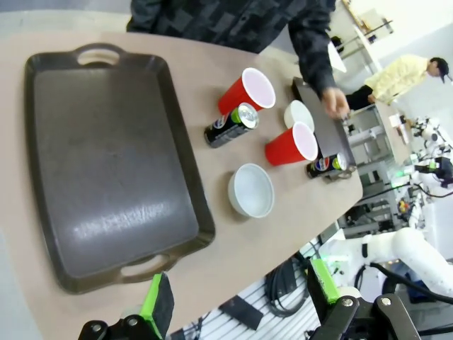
breadth of the can seen at (243, 120) (inches): 1.9
est. length of the can seen at (243, 120) (inches): 4.8
distance from camera to the cup seen at (252, 88) (inches): 20.5
lens-to-can seen at (243, 120) distance (inches): 17.9
